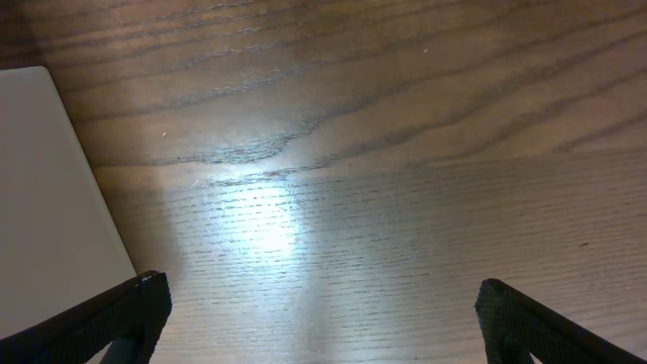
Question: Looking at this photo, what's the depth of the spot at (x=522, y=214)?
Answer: The spot at (x=522, y=214) is at a depth of 7.5 inches.

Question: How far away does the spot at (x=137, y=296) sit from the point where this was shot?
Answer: The distance between the lens and the spot at (x=137, y=296) is 3.2 inches.

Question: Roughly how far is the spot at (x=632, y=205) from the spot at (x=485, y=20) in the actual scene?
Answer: A straight line from the spot at (x=632, y=205) to the spot at (x=485, y=20) would be 5.6 inches long.

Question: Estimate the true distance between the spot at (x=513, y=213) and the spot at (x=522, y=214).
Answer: Going straight from the spot at (x=513, y=213) to the spot at (x=522, y=214) covers 0.2 inches.

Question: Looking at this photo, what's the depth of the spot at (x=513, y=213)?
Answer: The spot at (x=513, y=213) appears at a camera distance of 7.5 inches.

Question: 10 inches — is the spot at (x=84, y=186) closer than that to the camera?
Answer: yep

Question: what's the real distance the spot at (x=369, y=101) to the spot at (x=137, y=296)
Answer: The estimated distance from the spot at (x=137, y=296) to the spot at (x=369, y=101) is 5.1 inches.

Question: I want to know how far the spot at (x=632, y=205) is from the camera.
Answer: Seen from the camera, the spot at (x=632, y=205) lies at a depth of 7.3 inches.

